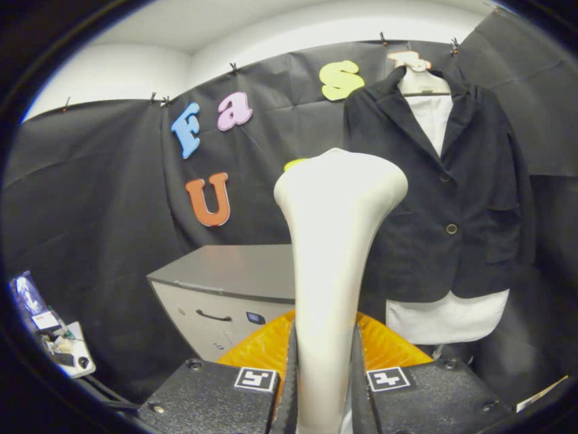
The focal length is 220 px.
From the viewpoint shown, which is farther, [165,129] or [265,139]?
[165,129]

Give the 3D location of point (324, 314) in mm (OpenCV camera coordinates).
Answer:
(17, 60, 106)

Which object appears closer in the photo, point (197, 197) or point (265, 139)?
point (265, 139)

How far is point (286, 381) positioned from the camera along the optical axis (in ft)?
0.207

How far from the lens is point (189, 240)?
4.187 feet

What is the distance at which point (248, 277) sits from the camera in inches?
19.42

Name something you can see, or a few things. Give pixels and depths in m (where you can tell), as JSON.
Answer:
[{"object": "white shirt", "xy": [444, 317], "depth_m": 0.396}, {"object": "grey cabinet", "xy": [225, 290], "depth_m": 0.434}, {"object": "garment steamer", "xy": [331, 249]}, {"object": "hanger", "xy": [420, 78]}, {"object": "dark jacket", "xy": [451, 194], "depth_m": 0.380}]

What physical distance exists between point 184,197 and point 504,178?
1.427 m

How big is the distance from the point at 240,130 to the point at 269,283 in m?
0.875

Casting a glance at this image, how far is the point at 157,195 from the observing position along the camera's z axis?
112.4cm

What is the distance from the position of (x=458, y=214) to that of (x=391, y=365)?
0.456 metres

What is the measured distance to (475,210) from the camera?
0.354 metres

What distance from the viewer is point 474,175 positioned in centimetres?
34.7

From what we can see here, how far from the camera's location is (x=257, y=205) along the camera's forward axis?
1.085 metres

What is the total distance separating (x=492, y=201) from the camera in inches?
12.95

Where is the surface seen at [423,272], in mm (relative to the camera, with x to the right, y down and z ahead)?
(304, 146, 422)

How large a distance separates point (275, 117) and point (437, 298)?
1011 millimetres

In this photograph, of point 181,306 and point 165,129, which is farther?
point 165,129
